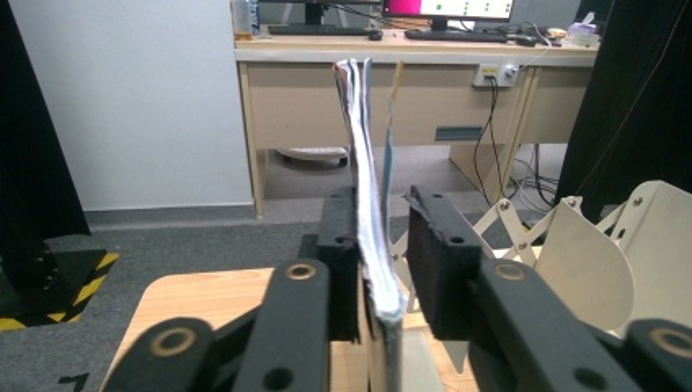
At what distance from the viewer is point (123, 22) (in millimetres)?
1178

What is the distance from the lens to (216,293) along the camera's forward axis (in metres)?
0.416

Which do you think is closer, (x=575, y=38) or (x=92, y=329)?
(x=92, y=329)

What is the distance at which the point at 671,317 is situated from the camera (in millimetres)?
326

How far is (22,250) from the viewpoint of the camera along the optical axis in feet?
3.688

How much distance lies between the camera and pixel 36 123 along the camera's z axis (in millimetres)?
1071

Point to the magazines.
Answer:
[364,164]

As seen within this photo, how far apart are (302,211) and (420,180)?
2.275 ft

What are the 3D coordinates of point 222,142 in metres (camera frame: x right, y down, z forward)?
(-0.511, -0.218, 1.451)

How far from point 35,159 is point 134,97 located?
37.4cm

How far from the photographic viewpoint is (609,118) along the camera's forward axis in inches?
50.74

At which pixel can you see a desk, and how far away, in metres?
(314, 108), 1.443 metres

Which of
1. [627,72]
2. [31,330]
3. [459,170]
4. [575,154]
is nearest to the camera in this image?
[31,330]

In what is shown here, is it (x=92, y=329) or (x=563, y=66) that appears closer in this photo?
(x=92, y=329)

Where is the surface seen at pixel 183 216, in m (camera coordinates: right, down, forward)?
(-0.739, 0.092, 1.594)

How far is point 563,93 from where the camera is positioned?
1.553 meters

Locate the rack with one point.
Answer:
(596, 262)

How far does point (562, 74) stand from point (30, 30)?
1.993 meters

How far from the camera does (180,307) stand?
15.54 inches

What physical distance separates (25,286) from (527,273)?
1625 millimetres
